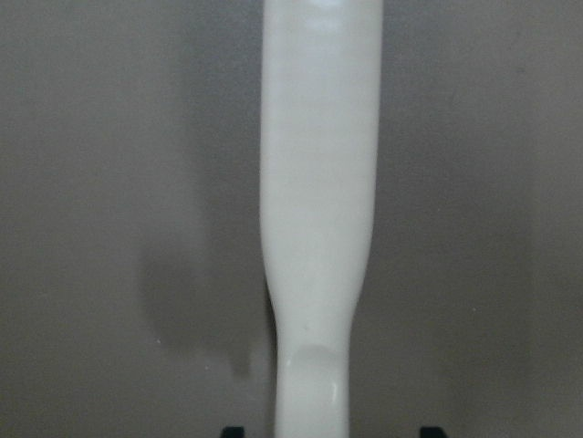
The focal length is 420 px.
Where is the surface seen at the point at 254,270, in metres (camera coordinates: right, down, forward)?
(-0.018, 0.024, 0.199)

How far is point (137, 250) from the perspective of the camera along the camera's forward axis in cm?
20.1

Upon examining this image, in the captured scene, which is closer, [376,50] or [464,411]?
[376,50]

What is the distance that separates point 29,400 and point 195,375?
0.270 ft

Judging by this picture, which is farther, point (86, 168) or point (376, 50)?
point (86, 168)

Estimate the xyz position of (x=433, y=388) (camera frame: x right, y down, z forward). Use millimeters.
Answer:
(67, 80, 198)

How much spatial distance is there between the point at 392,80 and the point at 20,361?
0.222 metres

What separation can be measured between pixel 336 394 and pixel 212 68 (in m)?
0.150

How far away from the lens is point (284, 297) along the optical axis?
14.6 cm

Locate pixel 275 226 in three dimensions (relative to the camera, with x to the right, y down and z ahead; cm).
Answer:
(-0.5, 0.3, 14.4)

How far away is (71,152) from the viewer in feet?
0.658

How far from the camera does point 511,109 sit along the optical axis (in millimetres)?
194

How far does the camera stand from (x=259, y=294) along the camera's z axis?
200 millimetres

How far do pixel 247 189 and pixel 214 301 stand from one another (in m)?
0.055

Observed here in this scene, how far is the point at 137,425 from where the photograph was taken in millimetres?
203

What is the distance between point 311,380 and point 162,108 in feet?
0.453

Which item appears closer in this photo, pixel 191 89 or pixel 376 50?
pixel 376 50

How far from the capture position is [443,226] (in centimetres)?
19.6

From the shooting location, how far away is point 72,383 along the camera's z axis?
0.667 ft

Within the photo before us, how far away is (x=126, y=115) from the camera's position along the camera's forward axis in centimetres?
19.9

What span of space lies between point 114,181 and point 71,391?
104 mm
